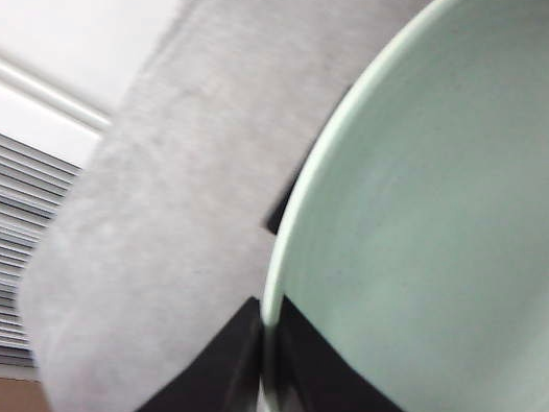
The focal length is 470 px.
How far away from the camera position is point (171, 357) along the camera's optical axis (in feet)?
1.51

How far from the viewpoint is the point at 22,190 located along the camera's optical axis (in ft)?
4.39

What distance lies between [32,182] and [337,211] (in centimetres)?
141.2

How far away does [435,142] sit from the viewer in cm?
13.8

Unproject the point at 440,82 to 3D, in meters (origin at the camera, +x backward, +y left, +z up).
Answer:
(-0.128, -0.045, 0.033)

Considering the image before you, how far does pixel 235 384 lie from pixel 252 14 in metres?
0.55

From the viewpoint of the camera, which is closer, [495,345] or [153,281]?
[495,345]

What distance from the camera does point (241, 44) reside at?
0.56 metres

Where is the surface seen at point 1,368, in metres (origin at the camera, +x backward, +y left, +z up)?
(-1.516, 0.880, -0.525)

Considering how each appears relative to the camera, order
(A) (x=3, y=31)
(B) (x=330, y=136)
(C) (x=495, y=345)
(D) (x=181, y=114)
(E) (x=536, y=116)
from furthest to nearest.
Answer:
(A) (x=3, y=31)
(D) (x=181, y=114)
(C) (x=495, y=345)
(E) (x=536, y=116)
(B) (x=330, y=136)

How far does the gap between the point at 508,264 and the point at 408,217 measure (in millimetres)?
52

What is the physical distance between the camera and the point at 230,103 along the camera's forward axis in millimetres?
536

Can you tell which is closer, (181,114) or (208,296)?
(208,296)

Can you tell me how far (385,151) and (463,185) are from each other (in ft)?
0.11

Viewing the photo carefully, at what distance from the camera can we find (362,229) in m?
0.14

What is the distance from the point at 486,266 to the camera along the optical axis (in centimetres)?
16.6

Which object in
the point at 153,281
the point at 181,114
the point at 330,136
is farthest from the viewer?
the point at 181,114

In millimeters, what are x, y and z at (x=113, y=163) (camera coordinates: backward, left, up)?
(-665, 229, 61)

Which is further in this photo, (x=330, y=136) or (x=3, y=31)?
(x=3, y=31)

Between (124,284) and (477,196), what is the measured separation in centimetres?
47.3

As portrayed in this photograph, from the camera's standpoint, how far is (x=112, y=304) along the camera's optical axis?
55.3 cm

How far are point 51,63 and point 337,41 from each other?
3.420 feet

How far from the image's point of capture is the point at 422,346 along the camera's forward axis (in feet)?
0.53
